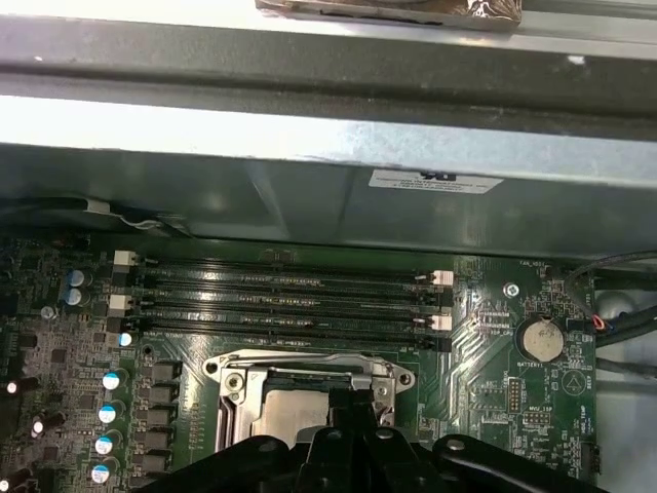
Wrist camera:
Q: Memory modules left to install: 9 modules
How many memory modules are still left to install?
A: There are 9 modules left to install.
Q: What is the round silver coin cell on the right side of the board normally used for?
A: Powering the clock and keeping settings
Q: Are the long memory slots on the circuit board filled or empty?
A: Empty
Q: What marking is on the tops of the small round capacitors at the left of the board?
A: Their silvery-white tops are each marked with a patch of blue.
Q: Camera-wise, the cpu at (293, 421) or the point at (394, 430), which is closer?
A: the point at (394, 430)
